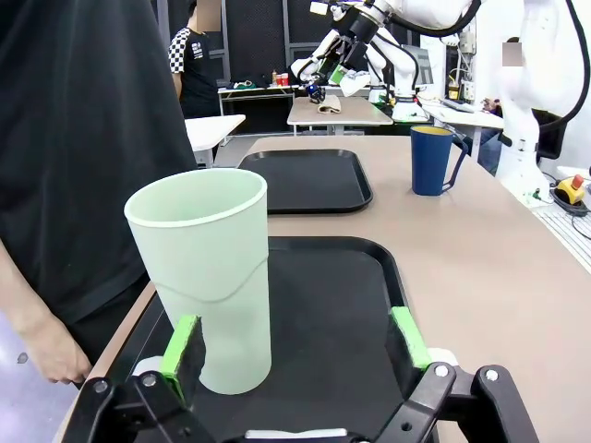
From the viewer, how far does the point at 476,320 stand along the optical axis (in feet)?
0.961

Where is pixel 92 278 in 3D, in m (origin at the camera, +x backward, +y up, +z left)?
(-0.381, -0.067, 0.265)

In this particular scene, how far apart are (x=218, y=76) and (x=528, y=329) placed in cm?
491.9

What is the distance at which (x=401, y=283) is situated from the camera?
1.106ft

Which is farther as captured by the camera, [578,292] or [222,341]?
[578,292]

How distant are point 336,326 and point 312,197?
0.304 meters

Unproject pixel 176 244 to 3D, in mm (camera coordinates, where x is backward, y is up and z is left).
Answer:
(-159, -8, 58)

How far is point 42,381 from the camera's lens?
108.1 cm

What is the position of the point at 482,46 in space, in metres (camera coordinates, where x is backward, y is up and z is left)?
(-3.485, 2.395, -2.488)

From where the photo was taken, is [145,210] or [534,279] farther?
[534,279]

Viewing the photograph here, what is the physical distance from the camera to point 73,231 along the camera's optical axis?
13.88 inches

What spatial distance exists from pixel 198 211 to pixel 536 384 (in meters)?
0.315

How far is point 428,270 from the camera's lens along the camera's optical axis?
0.374 metres

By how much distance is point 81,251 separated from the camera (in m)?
0.365

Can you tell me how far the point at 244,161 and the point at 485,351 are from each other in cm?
64.5

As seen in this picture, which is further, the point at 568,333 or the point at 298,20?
the point at 298,20

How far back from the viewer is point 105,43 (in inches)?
13.10

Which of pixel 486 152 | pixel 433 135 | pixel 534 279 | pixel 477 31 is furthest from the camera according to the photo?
pixel 477 31

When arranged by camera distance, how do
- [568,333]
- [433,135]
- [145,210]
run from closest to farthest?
[145,210]
[568,333]
[433,135]

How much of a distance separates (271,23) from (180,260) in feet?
15.415

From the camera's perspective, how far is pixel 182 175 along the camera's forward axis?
21.6 cm

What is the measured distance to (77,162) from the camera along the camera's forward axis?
34.2cm

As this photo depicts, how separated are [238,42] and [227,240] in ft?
15.685
